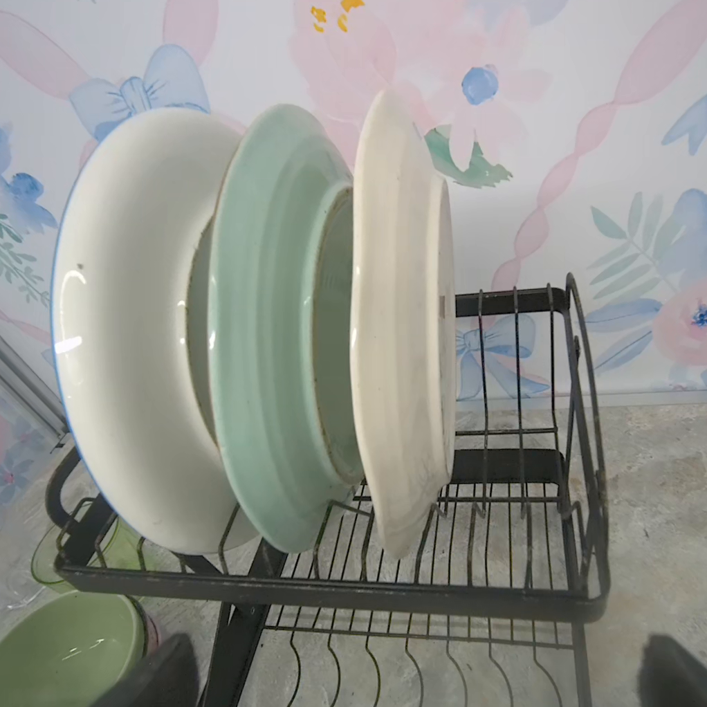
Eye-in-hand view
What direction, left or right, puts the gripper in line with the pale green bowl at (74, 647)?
left
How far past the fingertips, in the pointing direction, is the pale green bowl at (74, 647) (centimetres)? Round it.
20cm
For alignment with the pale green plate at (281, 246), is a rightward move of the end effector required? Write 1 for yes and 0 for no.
0
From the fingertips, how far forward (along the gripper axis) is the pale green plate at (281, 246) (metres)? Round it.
0.11m
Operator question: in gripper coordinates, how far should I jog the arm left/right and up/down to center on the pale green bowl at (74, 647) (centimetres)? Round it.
left by 29cm, down by 27cm
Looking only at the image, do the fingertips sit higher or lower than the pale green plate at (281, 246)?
lower
